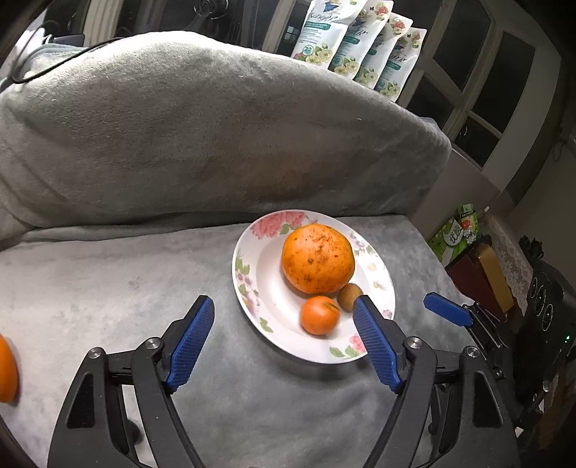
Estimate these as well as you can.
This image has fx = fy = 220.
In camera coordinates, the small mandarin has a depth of eighteen centimetres.
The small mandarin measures four centimetres across.
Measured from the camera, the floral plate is twenty-one centimetres away.
